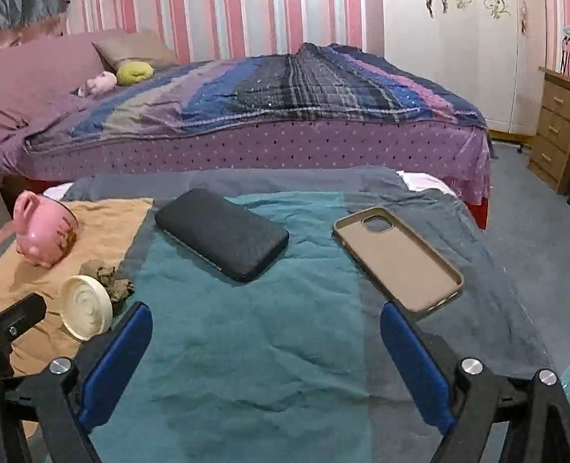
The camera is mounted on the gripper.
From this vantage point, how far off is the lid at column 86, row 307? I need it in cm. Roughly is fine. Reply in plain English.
Seen from the camera, the lid at column 86, row 307 lies at a depth of 23 centimetres.
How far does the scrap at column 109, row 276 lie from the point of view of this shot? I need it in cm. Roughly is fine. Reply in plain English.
From the look of it, the scrap at column 109, row 276 is 25 centimetres from the camera.
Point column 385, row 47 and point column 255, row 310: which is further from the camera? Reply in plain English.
Of point column 385, row 47 and point column 255, row 310, the one farther from the camera is point column 385, row 47.
